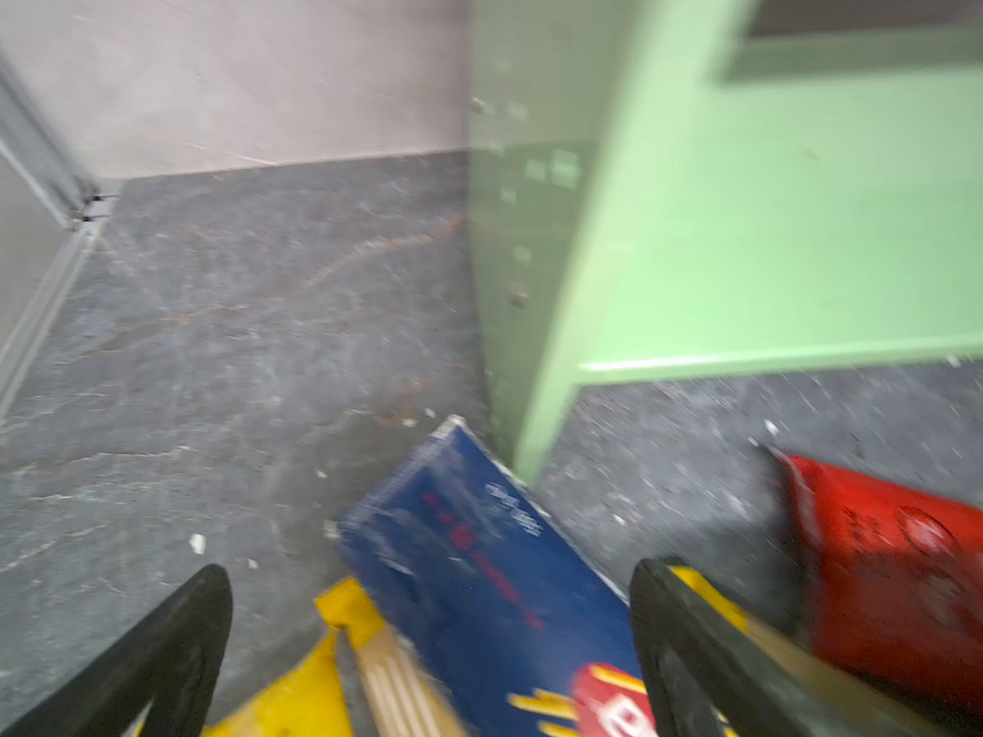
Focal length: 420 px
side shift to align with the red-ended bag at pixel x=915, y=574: Right: 20.9 cm
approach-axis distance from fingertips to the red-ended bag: 5.7 cm
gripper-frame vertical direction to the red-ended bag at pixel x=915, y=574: Down
